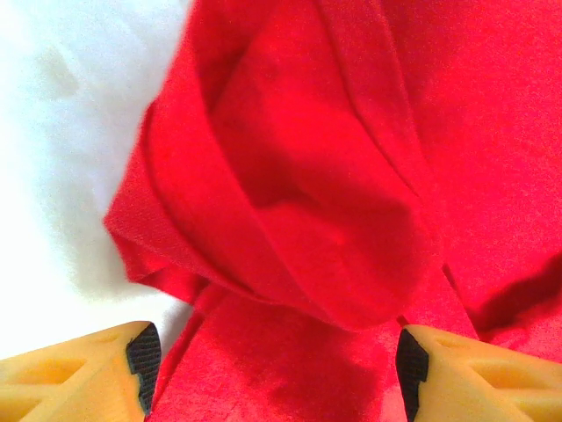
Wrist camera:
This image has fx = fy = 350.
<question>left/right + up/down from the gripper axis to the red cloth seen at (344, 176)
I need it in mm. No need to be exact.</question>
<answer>18 to the right, then 39 up</answer>
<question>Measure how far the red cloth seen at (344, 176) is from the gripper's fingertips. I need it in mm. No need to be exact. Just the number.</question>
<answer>48</answer>
